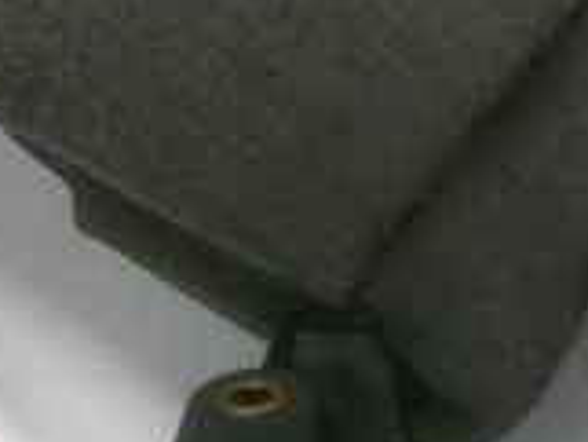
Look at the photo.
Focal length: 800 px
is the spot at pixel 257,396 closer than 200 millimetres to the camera Yes
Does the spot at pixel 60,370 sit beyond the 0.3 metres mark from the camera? No
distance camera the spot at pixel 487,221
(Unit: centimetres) Roughly 8.2 centimetres.
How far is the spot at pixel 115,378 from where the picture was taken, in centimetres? Close to 15.2 centimetres.
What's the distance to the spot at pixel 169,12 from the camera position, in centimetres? The depth is 9.1 centimetres.
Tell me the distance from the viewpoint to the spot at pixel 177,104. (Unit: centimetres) Close to 9.3 centimetres.
